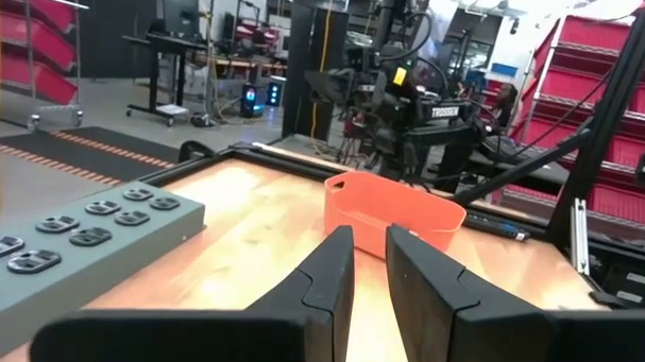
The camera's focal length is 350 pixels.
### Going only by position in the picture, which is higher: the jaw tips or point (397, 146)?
Point (397, 146) is higher in the picture.

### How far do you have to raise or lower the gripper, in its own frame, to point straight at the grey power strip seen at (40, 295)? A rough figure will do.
For the arm to point straight at the grey power strip seen at (40, 295), its up/down shift in the gripper's frame is 0.11 m down.

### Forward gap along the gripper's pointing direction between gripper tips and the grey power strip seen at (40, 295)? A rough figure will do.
Looks like 0.12 m.

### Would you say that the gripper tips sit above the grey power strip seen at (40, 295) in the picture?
Yes.

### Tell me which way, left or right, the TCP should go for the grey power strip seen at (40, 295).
For the grey power strip seen at (40, 295), it's left.

